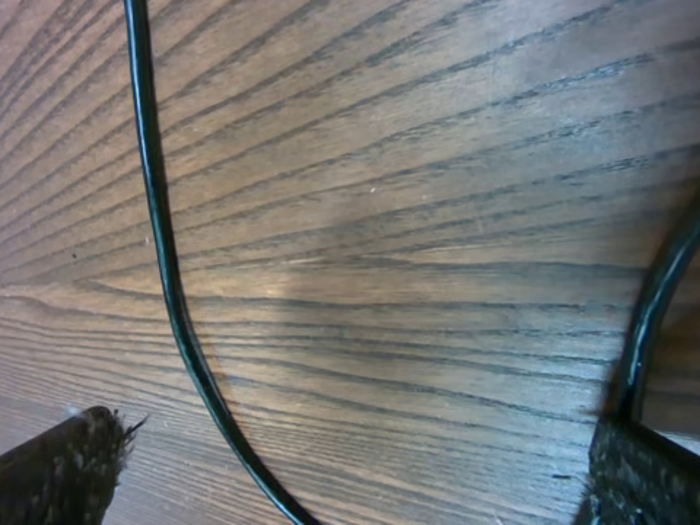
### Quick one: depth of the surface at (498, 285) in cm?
10.3 cm.

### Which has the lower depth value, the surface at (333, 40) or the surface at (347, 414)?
The surface at (333, 40).

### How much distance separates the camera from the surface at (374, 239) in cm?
11.6 cm.

